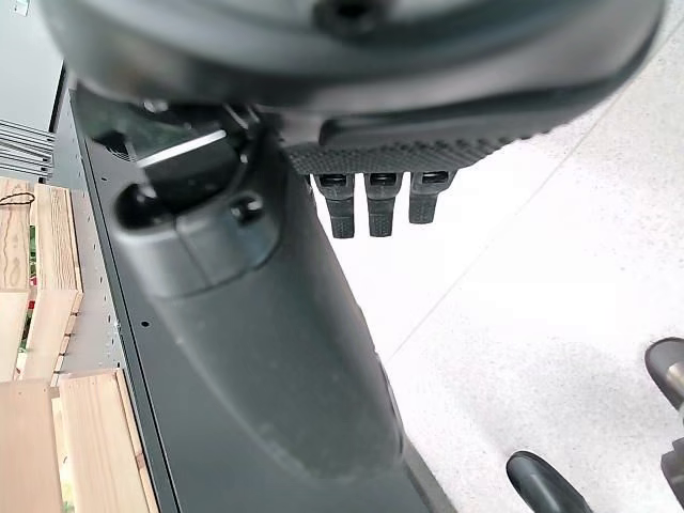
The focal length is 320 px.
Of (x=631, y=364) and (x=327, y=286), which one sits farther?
(x=631, y=364)

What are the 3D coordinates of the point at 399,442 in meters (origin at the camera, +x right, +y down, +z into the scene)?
(0.016, 0.049, 0.089)

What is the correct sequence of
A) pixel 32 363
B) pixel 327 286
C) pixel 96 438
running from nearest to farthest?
pixel 327 286 → pixel 96 438 → pixel 32 363

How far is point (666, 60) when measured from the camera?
0.398 metres

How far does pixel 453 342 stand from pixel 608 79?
56.1 centimetres

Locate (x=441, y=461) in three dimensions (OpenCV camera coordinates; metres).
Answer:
(0.179, 0.342, 0.562)

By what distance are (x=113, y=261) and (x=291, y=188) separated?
0.679m

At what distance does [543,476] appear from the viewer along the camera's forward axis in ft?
1.528

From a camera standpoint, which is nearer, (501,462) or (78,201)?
(501,462)

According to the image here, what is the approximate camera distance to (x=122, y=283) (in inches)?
22.36

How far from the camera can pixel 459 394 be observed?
21.69 inches

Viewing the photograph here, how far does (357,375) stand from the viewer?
72mm

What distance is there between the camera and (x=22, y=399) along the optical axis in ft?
1.245

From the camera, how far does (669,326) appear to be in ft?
1.299

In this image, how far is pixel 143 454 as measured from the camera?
0.393 meters

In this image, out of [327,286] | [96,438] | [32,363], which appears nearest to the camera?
[327,286]

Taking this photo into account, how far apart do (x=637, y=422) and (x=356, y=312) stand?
1.793 ft

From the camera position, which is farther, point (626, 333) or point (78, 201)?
point (78, 201)

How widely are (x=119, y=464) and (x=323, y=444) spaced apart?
0.437 metres

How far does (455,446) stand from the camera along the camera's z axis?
549 mm

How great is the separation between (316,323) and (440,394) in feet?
1.908

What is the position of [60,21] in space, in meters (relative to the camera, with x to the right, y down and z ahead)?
(-0.034, -0.029, 0.038)

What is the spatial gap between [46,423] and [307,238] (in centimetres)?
49.6
